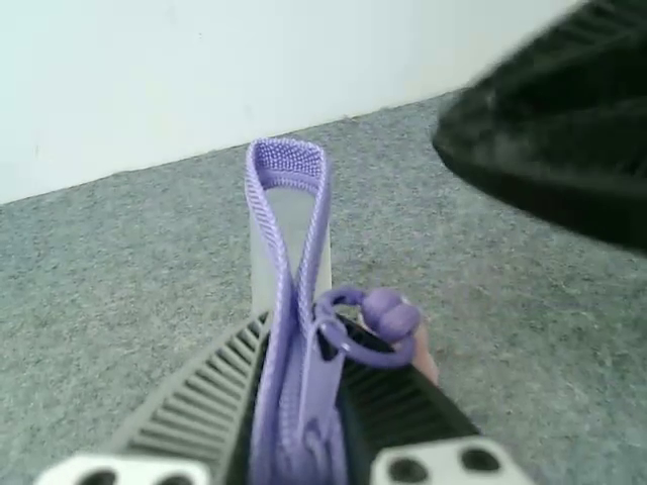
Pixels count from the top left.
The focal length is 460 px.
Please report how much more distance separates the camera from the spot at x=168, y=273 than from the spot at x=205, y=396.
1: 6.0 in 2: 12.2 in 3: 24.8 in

2

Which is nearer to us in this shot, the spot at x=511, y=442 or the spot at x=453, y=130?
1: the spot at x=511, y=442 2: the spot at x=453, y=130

2

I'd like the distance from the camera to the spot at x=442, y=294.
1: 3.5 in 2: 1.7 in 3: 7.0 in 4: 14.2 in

4

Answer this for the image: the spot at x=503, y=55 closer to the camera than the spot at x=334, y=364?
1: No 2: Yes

1

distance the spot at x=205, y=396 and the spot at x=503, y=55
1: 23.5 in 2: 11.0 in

1

